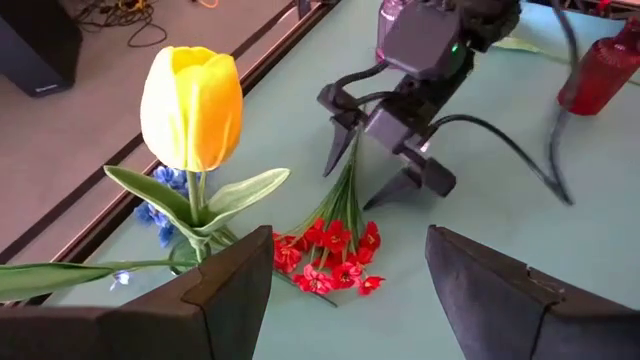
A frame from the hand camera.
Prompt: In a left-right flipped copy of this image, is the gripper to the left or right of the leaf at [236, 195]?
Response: Left.

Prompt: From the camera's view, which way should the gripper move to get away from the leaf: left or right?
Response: Right.

